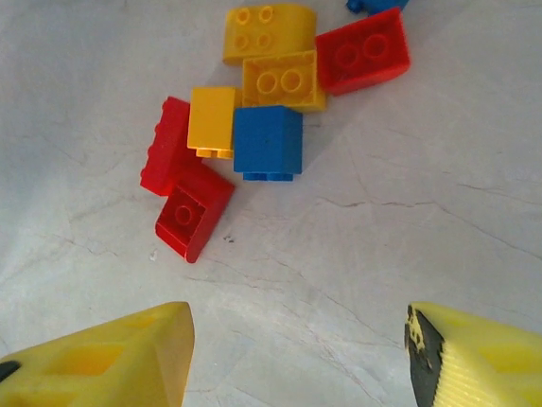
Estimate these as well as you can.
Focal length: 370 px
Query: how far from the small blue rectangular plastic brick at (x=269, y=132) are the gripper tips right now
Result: approx. 136 millimeters
